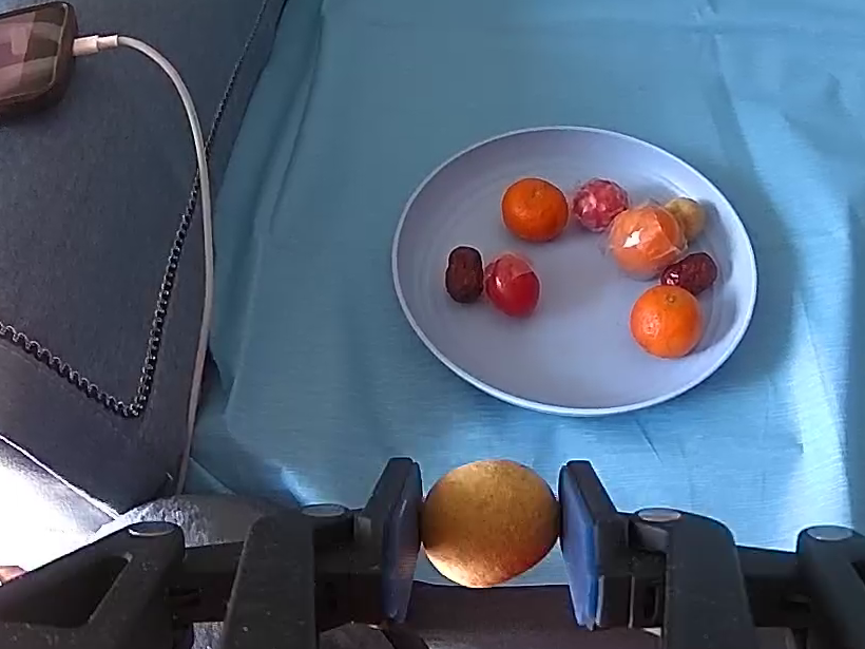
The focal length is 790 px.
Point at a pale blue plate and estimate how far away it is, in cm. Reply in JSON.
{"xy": [444, 312], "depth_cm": 41.7}
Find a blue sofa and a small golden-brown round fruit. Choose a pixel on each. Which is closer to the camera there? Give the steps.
Blue sofa: at (75, 173), depth ≈ 32.0 cm
Small golden-brown round fruit: at (488, 523), depth ≈ 13.1 cm
Depths: 13.1 < 32.0
Closer: small golden-brown round fruit
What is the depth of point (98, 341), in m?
0.314
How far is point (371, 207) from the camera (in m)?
0.464
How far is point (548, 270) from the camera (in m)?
0.441
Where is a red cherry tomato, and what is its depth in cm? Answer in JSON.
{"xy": [514, 284], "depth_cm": 40.9}
